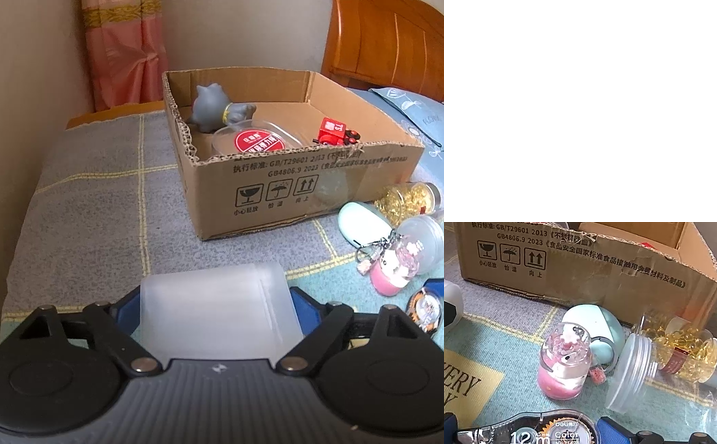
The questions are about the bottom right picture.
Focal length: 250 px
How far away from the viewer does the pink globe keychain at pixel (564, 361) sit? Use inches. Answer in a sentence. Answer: From where the picture was taken, the pink globe keychain at pixel (564, 361) is about 5.8 in away.
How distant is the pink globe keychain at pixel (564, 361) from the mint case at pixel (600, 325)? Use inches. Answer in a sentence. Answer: Between the mint case at pixel (600, 325) and the pink globe keychain at pixel (564, 361), the distance is 2.4 in.
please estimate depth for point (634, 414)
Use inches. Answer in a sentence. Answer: Point (634, 414) lies at roughly 6.8 in from the camera.
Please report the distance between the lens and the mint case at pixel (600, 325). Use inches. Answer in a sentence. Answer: The depth of the mint case at pixel (600, 325) is 7.8 in.
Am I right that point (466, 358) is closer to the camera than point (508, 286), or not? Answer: yes
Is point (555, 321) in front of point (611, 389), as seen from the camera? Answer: no
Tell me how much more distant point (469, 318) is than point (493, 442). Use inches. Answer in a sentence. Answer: The depth of point (469, 318) exceeds that of point (493, 442) by 3.7 in.
